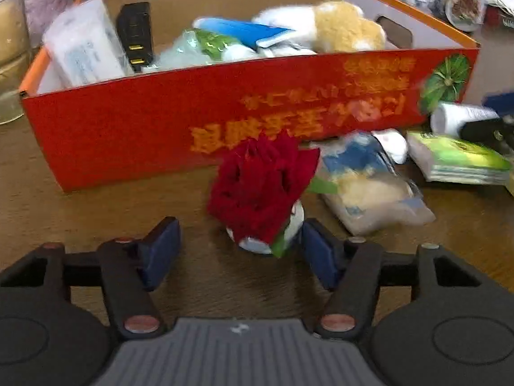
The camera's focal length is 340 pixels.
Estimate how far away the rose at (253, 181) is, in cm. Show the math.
Real size ~ 3.8 cm
Endpoints: (222, 163), (293, 205)
Size in pixels = sqrt((293 - 222)**2 + (205 - 163)**2) = 82 px
Depth = focal length * real size / size in pixels = 340 * 3.8 / 82 = 15.8 cm
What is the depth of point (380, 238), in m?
0.164
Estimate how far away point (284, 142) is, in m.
0.156
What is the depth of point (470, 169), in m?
0.178
